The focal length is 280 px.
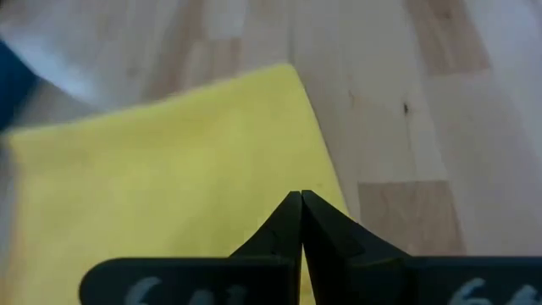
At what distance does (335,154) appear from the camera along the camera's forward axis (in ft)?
0.561

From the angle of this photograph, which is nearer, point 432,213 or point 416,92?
point 432,213

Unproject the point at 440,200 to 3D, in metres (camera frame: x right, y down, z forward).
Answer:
(0.088, 0.024, 0.144)

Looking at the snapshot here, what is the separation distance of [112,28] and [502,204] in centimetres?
39.2

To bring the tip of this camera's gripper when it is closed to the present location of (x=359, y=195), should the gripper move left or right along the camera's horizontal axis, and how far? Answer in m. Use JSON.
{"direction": "right", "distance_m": 0.039}

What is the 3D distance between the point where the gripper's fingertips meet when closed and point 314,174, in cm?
5.8

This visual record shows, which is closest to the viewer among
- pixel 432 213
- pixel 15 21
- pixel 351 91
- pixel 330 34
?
pixel 432 213

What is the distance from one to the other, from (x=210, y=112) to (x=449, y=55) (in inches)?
6.89

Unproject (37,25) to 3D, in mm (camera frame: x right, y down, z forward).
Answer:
(-314, -172, 361)

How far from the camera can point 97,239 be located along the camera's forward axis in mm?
174

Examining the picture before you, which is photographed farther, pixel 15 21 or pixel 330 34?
pixel 15 21

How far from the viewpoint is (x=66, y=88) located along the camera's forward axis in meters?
0.275

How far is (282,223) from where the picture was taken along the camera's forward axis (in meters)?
0.076

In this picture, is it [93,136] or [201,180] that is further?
[93,136]

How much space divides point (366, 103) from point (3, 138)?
31.0 centimetres

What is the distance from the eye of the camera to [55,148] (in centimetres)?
20.9

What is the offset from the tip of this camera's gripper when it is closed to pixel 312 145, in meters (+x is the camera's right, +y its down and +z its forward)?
(0.014, -0.025, 0.066)

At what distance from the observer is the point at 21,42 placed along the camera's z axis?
347 millimetres

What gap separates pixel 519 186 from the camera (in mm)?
139

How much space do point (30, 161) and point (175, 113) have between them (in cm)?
11.8

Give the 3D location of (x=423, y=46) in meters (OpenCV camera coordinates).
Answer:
(0.110, -0.080, 0.200)

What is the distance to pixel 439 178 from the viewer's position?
5.90 inches

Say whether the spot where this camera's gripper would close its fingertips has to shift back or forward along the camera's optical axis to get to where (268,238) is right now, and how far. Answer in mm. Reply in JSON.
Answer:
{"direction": "back", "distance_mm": 43}

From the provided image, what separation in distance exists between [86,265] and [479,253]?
0.710ft

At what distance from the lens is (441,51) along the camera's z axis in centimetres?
19.4

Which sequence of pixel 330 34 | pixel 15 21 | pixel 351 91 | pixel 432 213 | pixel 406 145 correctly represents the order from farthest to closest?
pixel 15 21
pixel 330 34
pixel 351 91
pixel 406 145
pixel 432 213

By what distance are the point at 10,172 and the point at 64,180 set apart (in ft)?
0.251
